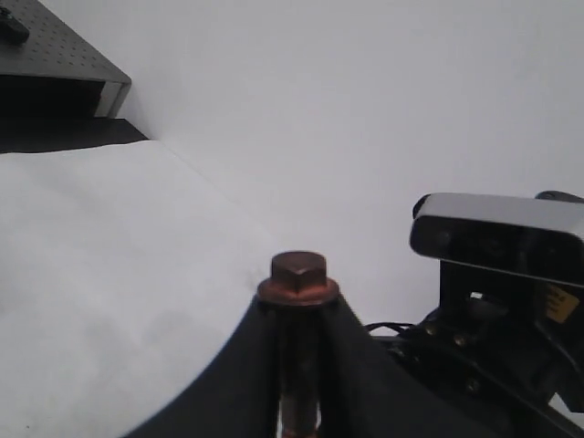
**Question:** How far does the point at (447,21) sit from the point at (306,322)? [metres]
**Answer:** 0.583

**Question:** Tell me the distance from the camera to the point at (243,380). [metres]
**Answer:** 0.076

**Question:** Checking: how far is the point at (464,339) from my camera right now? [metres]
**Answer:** 0.179

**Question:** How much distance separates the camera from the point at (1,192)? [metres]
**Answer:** 0.510

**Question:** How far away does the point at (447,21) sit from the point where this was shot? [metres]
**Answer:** 0.586

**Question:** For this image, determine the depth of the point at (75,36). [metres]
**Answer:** 0.859

